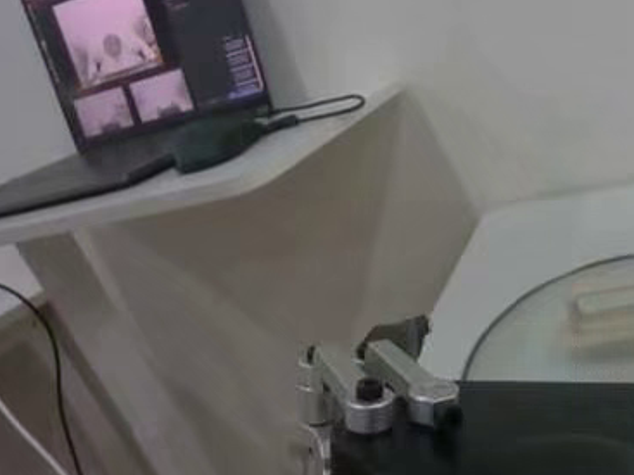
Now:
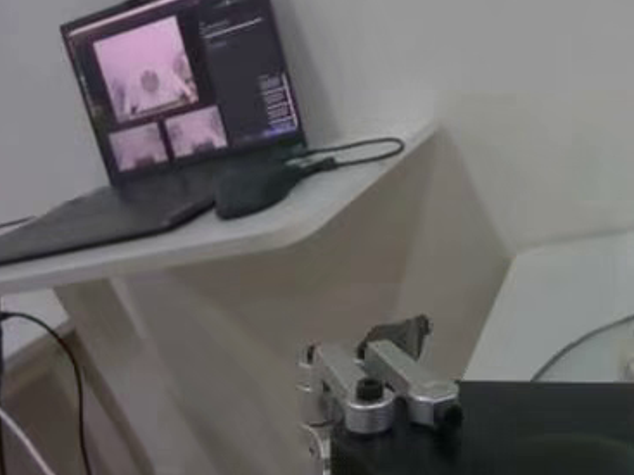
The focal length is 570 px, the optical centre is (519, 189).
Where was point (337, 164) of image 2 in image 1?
[299, 121]
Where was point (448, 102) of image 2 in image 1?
[413, 62]
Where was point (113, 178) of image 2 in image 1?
[79, 145]
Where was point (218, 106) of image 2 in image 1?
[182, 69]
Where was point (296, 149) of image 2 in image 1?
[261, 110]
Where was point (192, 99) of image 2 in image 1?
[156, 62]
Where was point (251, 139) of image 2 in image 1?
[217, 102]
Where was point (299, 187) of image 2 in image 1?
[259, 143]
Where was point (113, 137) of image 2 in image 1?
[77, 103]
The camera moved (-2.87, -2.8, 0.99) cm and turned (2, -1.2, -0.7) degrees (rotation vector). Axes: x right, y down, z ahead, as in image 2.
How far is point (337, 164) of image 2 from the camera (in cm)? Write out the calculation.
Match in image 1: (299, 121)
Lens distortion: small
Corrected for the turn = (299, 121) rotated by (-2, 1.2, 0.7) degrees = (314, 139)
Shift in y = 139 - 164 = -25 px
Pixels from centre = 139 - 189 = -50 px
Depth = (focal length · move down - pixels from centre · move ahead) / shift = (570 · (-2.8) - (-50) · 0.99) / (-25) = (-1596 - (-49.5)) / (-25) = -1546.5 / (-25) = 61.9 cm
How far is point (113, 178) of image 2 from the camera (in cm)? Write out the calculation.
Match in image 1: (79, 145)
Lens distortion: too large to triangulate
Depth by eye ≈ 86.8 cm
